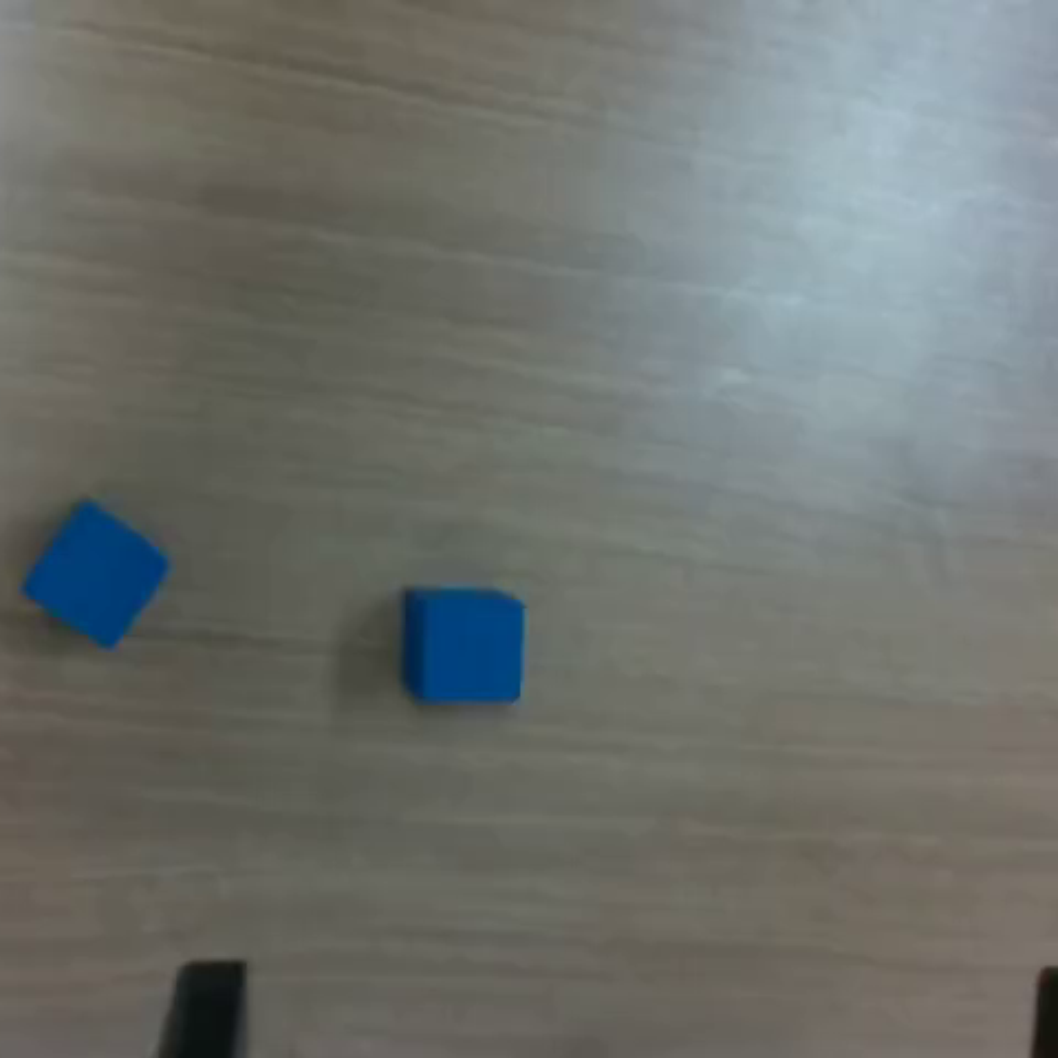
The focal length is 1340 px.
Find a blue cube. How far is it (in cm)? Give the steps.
Location: (100, 571)
Edge pixels: (64, 623), (129, 529)
Size in pixels = √((129 − 64)² + (623 − 529)²) = 114 px
Actual size ≈ 2.6 cm
Distance = focal length × actual size ÷ size in pixels = 1340 × 2.6 ÷ 114 = 30.6 cm
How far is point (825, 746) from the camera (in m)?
0.38
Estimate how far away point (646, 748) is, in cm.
37.1
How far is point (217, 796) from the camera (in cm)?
34.8
